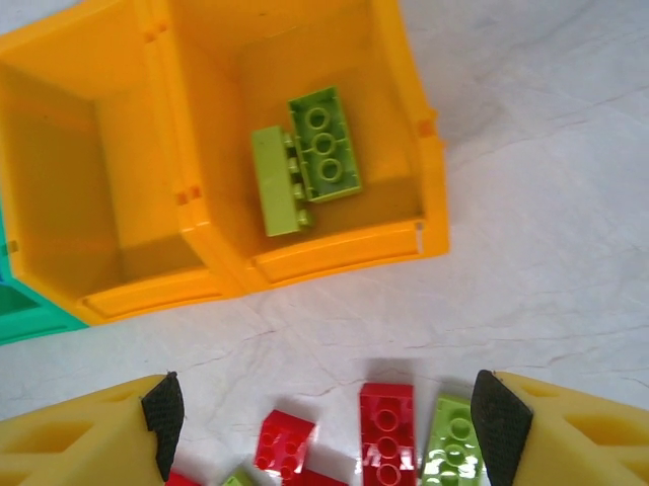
depth from camera for point (198, 240)
(in centimeters) Round it. Tell me briefly.
Answer:
It's about 20 centimetres away.
I need to know if point (164, 266) is closer than 17 centimetres to the camera.
Answer:
no
How far does point (331, 469) lie from the point of view of this shot, in centimeters? Round it. Tell me briefly.
Answer:
Close to 26 centimetres.
What's the range from the camera to point (249, 34), in centimeters? Round it. Tell me briefly.
Answer:
It's 26 centimetres away.
What's the distance from my viewpoint to point (325, 299), in centimeters? Round it. Tell me briefly.
Answer:
Roughly 26 centimetres from the viewpoint.
depth of point (483, 114)
(in centimeters) Round it. Tell me briefly.
Answer:
Depth: 24 centimetres.
